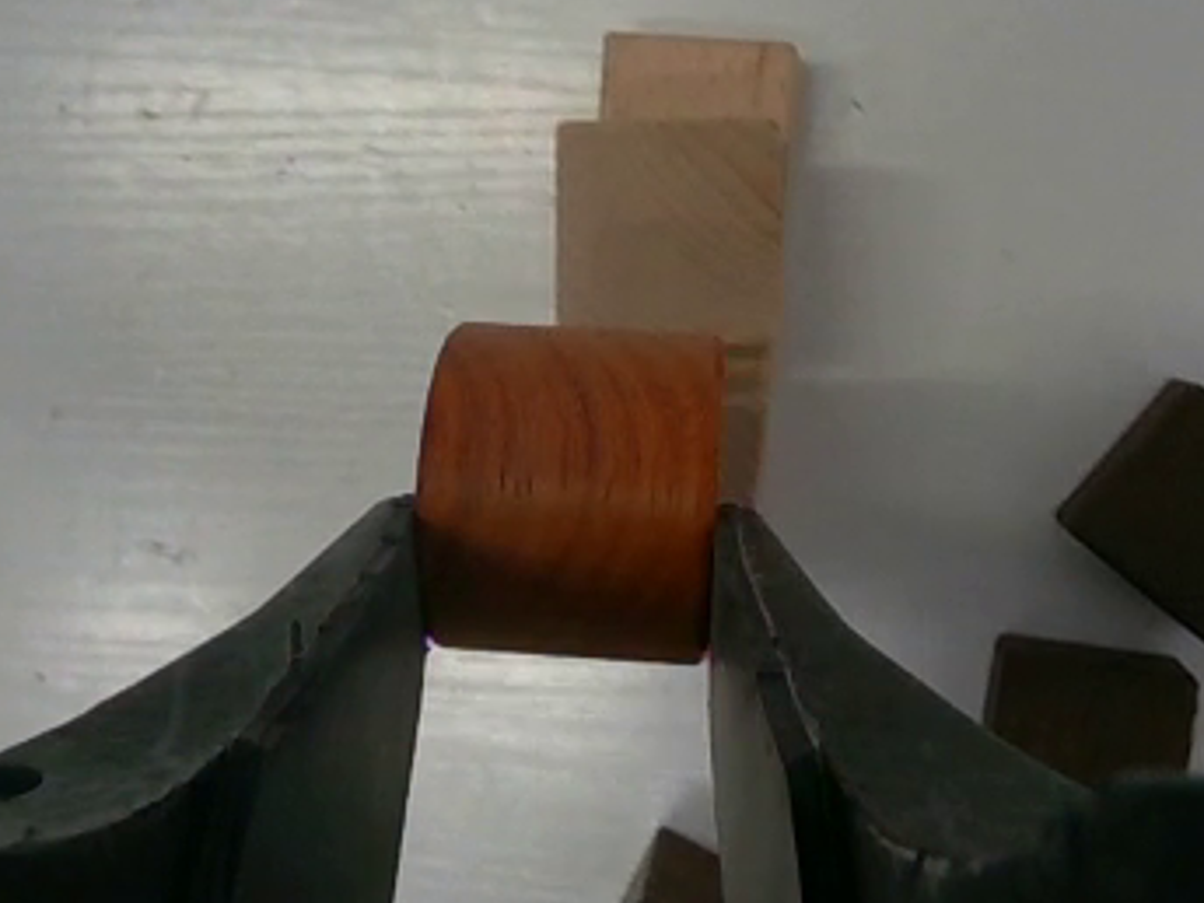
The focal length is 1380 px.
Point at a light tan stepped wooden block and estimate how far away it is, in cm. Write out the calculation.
Location: (673, 225)
Opposite edges: (558, 249), (781, 271)
Size in pixels = √((781 − 558)² + (271 − 249)²) = 224 px
True size ≈ 3.0 cm
Depth = focal length × true size ÷ size in pixels = 1380 × 3.0 ÷ 224 = 18.5 cm
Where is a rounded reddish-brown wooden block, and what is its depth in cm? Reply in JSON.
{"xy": [572, 456], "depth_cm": 14.1}
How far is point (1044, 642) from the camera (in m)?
0.220
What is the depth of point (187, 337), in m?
0.240
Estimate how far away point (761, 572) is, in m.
0.122
